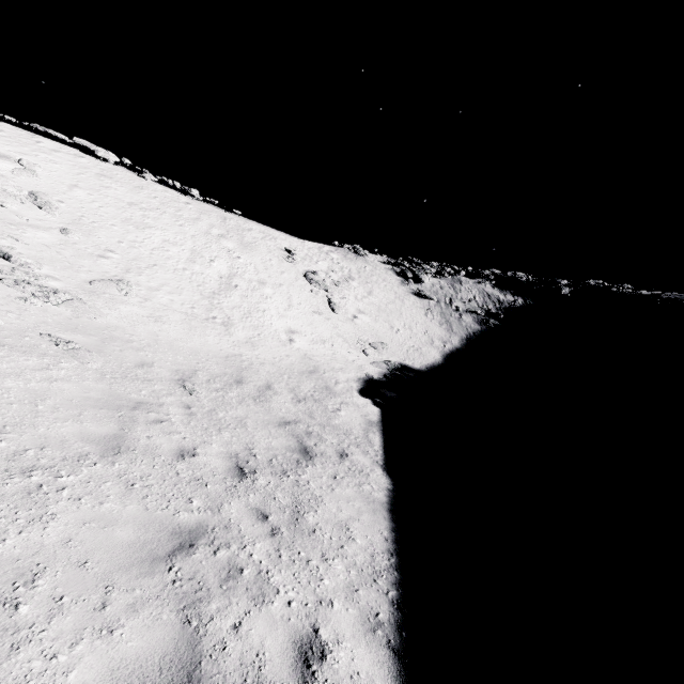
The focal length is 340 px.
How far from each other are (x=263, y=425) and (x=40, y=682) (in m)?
6.83

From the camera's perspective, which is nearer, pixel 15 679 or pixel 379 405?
pixel 15 679

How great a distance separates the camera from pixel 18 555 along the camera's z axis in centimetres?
337

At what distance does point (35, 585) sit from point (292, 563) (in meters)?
2.71

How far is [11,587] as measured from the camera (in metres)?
3.05

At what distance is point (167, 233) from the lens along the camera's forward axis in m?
21.4

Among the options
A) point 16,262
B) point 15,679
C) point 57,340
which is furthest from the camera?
point 16,262

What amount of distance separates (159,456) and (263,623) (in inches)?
142

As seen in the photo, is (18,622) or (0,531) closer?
(18,622)

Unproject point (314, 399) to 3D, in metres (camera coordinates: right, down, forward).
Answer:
(-1.04, 2.19, 13.09)

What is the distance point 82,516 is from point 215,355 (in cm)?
889

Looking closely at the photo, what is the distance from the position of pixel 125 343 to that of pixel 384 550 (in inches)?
361

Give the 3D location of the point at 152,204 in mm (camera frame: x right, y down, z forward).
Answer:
(-13009, -9418, 23453)

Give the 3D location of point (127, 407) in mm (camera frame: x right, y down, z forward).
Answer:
(-4611, 1414, 7359)

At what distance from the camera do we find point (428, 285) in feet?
124

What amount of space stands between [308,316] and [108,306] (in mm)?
12705

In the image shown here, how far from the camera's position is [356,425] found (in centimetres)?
1189

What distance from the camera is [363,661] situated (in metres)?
3.51

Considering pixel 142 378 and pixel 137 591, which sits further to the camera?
pixel 142 378

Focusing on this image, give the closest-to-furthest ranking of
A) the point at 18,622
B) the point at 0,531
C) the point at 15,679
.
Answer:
the point at 15,679
the point at 18,622
the point at 0,531

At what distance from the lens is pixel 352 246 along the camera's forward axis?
41.6m

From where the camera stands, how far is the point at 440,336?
29109 millimetres

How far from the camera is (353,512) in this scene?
6.48 m
